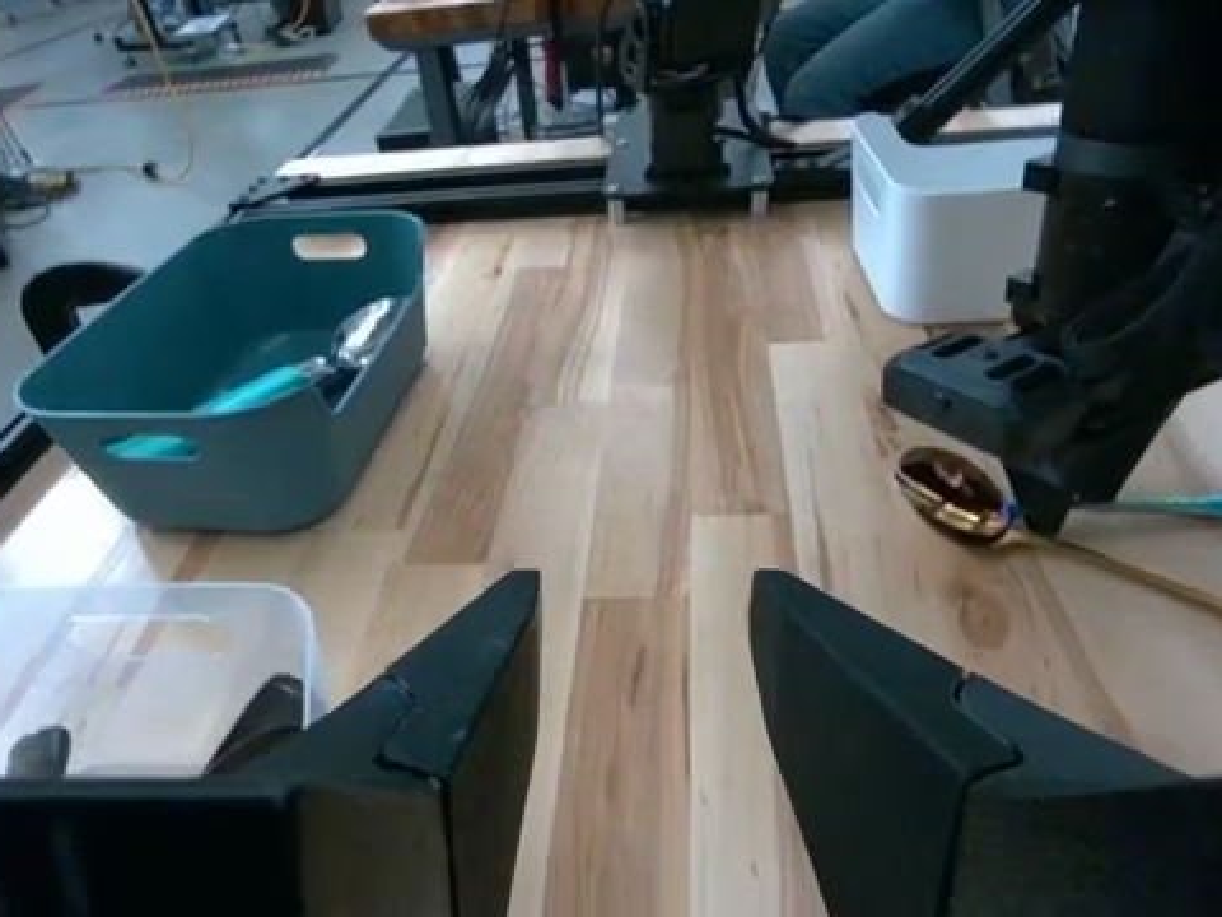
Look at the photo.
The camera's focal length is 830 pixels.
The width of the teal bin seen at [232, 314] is 22.2 cm.
